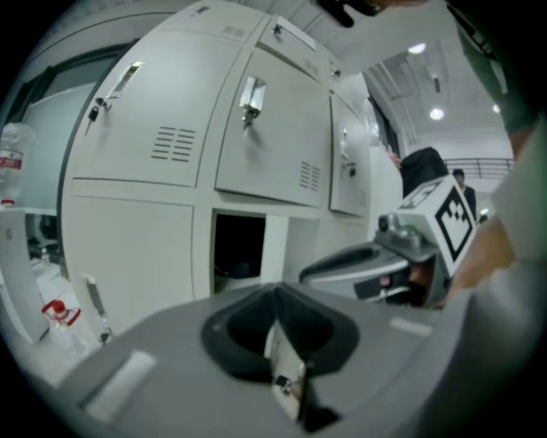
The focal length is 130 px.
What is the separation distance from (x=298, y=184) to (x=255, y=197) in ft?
0.345

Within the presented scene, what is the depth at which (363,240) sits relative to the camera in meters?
0.483

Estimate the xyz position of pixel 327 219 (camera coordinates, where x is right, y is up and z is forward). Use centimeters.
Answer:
(15.3, -0.1, 35.1)

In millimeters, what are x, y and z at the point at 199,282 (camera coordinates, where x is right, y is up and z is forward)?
(-141, -120, 214)

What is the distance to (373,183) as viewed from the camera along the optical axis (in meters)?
0.472

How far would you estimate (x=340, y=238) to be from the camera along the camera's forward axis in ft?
1.287

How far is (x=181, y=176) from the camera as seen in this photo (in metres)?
0.181

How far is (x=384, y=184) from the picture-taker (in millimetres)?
469

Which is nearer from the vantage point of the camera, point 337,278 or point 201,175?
point 337,278

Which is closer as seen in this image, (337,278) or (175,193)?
(337,278)

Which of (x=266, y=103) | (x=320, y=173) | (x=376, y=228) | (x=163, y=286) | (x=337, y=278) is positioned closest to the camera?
(x=337, y=278)

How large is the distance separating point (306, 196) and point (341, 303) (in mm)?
264

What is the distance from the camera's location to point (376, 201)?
18.37 inches

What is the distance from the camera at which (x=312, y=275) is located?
4.65 inches

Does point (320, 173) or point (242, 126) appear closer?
point (242, 126)

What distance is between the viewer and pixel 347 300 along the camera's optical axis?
0.200 ft

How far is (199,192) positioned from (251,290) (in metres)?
0.184

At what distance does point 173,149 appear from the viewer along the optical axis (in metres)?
0.169

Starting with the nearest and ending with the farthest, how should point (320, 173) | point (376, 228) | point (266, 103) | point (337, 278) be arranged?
point (337, 278), point (266, 103), point (320, 173), point (376, 228)

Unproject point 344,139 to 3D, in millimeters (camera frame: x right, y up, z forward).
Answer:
(241, 272, 369)

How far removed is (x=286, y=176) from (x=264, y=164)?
5.5 cm

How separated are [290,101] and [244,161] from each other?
0.719 ft

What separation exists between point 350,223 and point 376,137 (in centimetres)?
85.5
